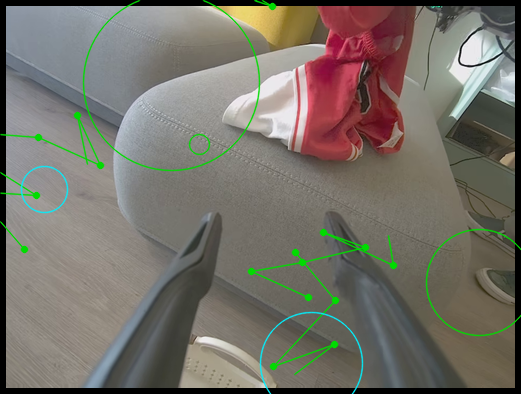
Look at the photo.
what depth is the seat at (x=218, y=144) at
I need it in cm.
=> 34.5
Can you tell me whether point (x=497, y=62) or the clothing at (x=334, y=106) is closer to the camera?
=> clothing at (x=334, y=106)
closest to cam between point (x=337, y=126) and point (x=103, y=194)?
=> point (x=337, y=126)
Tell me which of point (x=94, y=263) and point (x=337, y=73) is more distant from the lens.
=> point (x=94, y=263)
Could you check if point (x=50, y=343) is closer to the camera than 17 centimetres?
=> no
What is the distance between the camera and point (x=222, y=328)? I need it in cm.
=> 49.2
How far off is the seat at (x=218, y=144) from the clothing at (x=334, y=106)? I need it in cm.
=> 15.8
